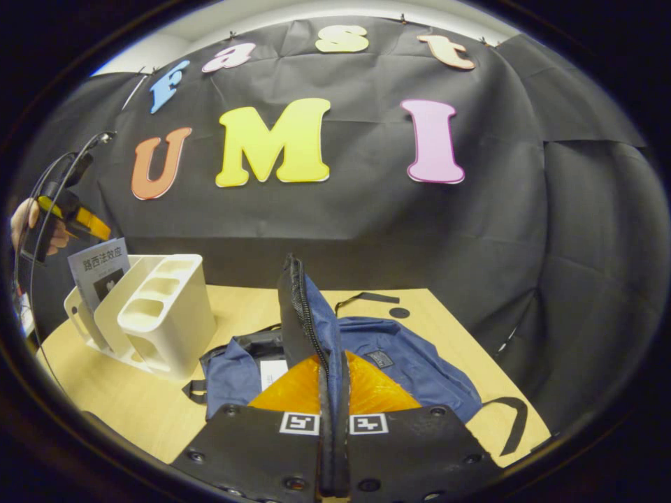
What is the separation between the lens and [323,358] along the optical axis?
0.12 metres

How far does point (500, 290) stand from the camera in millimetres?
583

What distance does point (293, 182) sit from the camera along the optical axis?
604mm

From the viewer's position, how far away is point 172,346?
9.88 inches

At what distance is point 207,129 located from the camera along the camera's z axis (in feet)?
1.89

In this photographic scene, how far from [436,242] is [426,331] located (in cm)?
28.6

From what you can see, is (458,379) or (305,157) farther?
(305,157)

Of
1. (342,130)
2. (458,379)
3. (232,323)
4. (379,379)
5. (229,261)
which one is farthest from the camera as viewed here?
(229,261)

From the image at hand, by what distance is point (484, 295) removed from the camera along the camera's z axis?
608 millimetres

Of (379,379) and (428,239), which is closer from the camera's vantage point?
(379,379)

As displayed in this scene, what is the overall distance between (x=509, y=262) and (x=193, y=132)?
1.14 m

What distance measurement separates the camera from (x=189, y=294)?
13.12 inches

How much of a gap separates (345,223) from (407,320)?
1.069 feet

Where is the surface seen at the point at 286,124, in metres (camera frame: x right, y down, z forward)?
(-0.139, -0.427, 0.563)

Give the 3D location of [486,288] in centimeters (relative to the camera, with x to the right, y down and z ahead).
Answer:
(47.8, 11.7, 60.0)

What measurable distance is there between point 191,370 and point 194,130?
80.9cm

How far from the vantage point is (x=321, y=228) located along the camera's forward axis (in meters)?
0.62

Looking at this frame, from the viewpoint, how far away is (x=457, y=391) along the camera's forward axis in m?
0.23

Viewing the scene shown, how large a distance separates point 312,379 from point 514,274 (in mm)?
733

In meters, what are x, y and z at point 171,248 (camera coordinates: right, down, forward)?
(-0.582, -0.029, 0.665)

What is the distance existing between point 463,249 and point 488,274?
12.8cm

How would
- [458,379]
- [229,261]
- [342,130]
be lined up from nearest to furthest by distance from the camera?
[458,379] < [342,130] < [229,261]

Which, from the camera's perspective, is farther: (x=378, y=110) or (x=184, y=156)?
(x=184, y=156)
